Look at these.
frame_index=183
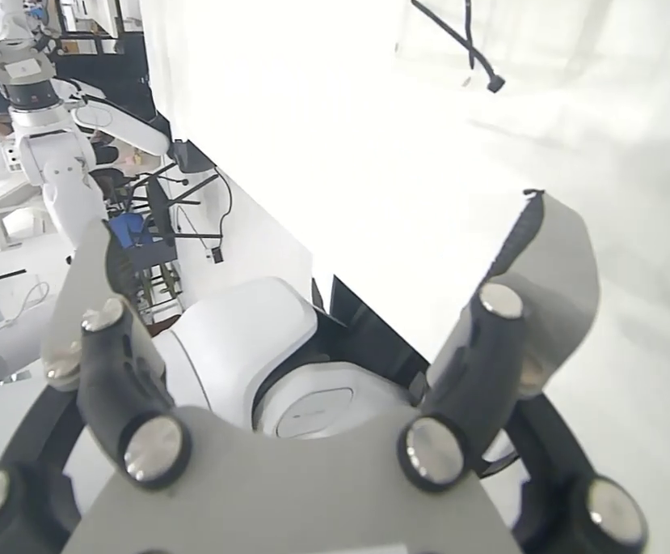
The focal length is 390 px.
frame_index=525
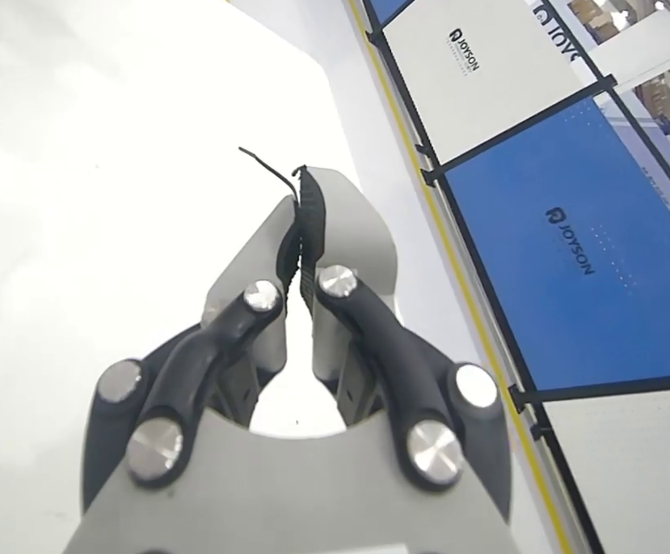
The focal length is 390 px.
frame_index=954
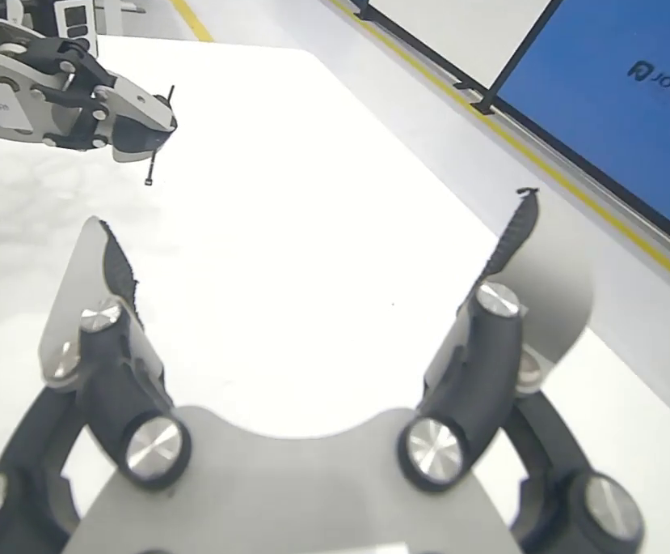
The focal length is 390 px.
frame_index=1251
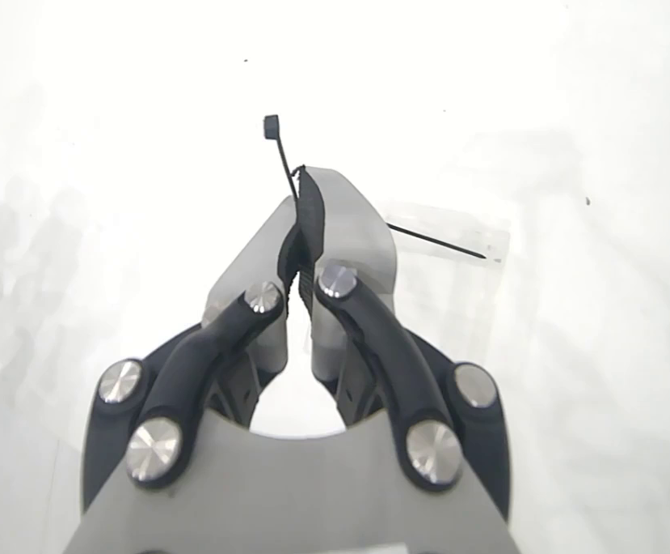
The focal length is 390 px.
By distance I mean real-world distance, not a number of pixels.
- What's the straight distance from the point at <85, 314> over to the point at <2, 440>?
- 180 centimeters
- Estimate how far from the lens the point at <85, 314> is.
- 33 centimeters
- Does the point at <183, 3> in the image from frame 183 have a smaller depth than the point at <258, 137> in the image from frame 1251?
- No
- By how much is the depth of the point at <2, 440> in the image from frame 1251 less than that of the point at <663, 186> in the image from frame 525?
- 30 centimeters
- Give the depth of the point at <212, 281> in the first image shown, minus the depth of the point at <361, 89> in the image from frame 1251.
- 355 centimeters
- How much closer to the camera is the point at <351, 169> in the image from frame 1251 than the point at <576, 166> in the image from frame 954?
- 193 centimeters
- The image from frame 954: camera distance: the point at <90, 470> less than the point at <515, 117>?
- Yes
